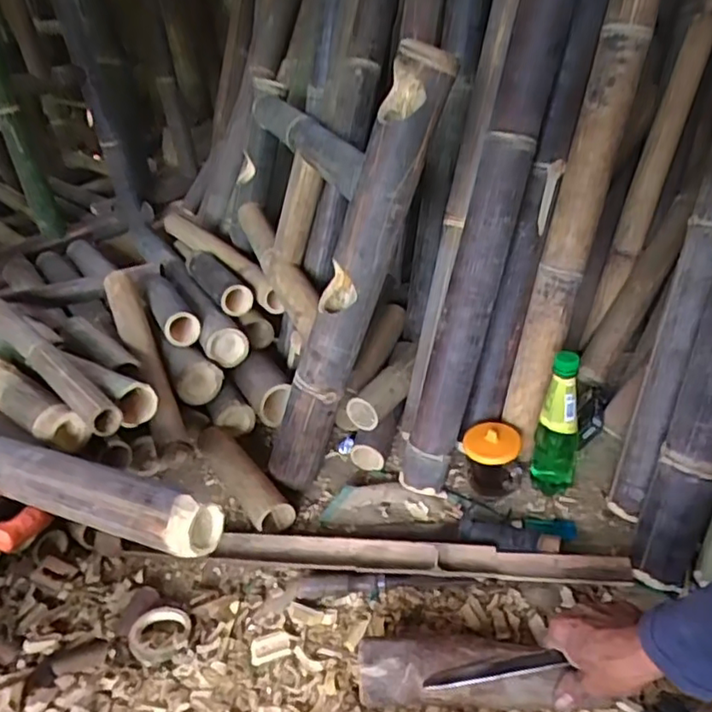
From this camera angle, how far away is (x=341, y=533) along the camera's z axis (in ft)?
2.827

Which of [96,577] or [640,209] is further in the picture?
[640,209]

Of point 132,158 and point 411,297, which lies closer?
point 411,297

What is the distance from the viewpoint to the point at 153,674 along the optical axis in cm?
71.7

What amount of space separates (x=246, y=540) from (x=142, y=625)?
0.160 meters

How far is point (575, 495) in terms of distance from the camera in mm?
868

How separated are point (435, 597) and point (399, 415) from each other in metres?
0.324

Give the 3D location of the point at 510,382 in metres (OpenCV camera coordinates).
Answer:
(0.217, 0.037, 0.882)

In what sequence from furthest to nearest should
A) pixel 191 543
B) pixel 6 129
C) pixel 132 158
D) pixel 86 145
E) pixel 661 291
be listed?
1. pixel 86 145
2. pixel 132 158
3. pixel 6 129
4. pixel 661 291
5. pixel 191 543

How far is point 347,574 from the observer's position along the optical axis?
2.568ft

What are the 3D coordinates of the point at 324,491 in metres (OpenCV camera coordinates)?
(-0.046, 0.202, 0.938)

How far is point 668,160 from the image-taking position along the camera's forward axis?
106.8 centimetres

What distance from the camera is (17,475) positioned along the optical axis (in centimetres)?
72.4

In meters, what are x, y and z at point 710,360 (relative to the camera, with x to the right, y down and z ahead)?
(0.373, 0.005, 0.661)

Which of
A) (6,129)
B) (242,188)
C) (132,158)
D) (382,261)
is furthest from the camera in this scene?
(132,158)

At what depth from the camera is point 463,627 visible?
2.385 ft

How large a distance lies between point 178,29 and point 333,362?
158.8 cm

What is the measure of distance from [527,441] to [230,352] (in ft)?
1.634

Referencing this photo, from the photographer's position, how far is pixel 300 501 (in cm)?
92.0

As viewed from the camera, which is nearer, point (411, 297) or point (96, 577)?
point (96, 577)

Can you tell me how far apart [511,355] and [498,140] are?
0.982ft

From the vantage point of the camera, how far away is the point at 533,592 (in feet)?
2.462

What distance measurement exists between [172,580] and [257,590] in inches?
5.12
